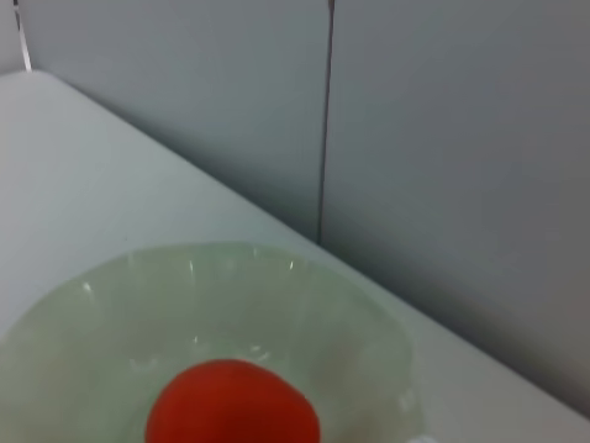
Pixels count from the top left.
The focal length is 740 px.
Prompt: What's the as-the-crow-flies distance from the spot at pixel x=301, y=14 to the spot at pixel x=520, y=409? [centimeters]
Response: 29.5 cm

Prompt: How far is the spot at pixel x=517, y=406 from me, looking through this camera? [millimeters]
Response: 425 mm

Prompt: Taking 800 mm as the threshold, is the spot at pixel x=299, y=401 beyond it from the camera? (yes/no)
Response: No

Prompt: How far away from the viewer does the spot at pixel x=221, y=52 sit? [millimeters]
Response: 594 mm

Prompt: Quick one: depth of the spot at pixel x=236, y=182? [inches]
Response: 25.5 in

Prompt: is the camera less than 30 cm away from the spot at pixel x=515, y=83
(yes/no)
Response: No

